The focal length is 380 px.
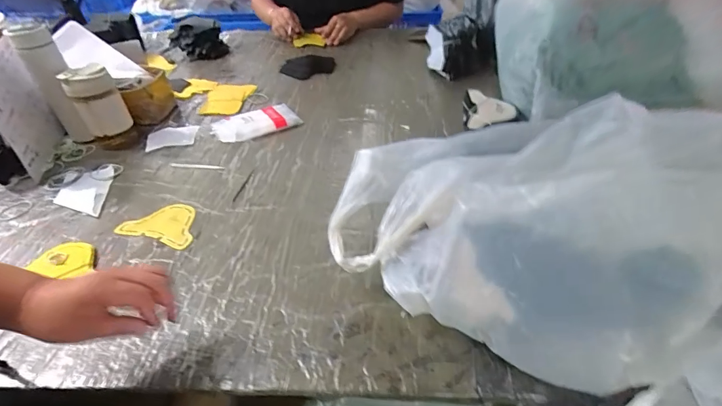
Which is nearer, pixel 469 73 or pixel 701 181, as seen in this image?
pixel 701 181

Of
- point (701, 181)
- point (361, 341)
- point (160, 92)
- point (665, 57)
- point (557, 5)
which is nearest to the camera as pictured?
point (701, 181)

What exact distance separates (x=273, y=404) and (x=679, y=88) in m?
1.18

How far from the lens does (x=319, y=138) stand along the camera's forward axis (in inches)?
31.18

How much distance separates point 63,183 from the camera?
0.72m

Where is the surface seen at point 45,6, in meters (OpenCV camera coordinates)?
(-1.068, -0.665, 1.342)

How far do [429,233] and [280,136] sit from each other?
0.51m

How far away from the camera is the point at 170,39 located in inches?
46.77

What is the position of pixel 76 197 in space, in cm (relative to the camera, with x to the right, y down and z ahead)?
(-49.6, -0.9, 68.4)

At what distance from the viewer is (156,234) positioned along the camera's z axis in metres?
0.61

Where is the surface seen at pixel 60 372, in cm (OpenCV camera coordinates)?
(-34.4, 19.4, 44.7)

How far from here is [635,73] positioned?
538 mm

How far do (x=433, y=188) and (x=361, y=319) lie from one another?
18.5 centimetres

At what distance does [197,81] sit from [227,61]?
165 mm

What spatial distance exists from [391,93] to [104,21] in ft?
2.88

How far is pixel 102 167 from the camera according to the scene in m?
0.75

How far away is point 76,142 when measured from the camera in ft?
2.67

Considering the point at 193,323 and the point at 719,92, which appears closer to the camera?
the point at 193,323

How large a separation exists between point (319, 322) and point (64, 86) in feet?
2.17

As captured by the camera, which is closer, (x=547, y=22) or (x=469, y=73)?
(x=547, y=22)

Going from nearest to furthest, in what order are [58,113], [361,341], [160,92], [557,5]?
[361,341] < [557,5] < [58,113] < [160,92]

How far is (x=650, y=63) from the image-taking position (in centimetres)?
52.9

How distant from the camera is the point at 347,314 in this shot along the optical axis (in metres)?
0.48
